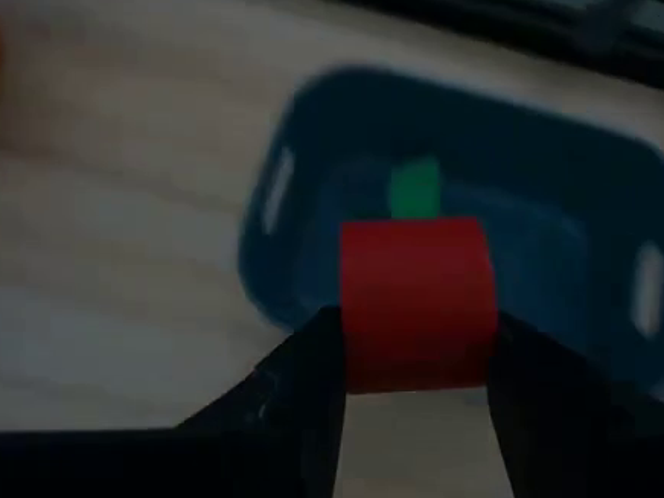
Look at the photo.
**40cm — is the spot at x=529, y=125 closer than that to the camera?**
yes

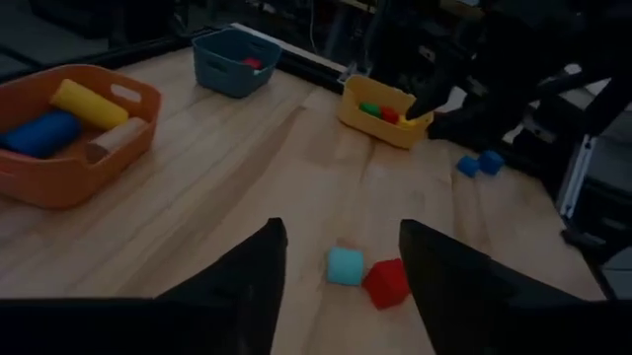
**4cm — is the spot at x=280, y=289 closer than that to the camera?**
no

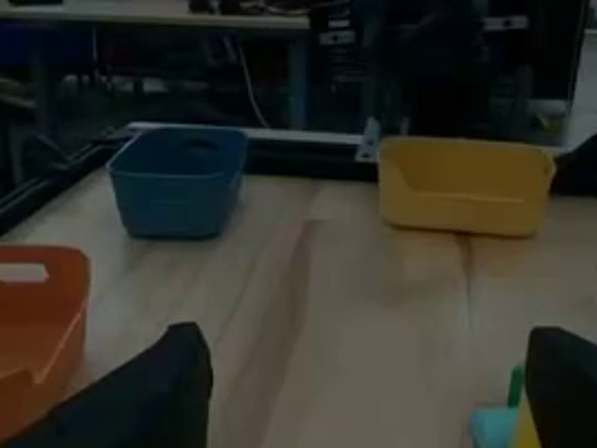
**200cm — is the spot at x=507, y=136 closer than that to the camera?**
yes

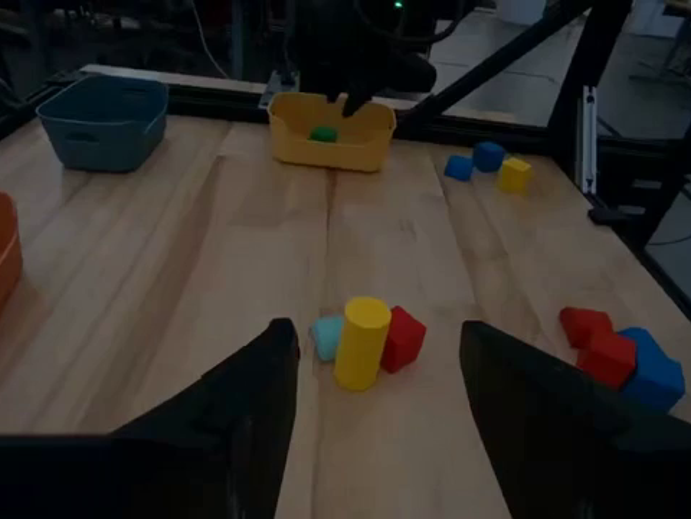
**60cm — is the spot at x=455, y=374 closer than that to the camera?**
yes

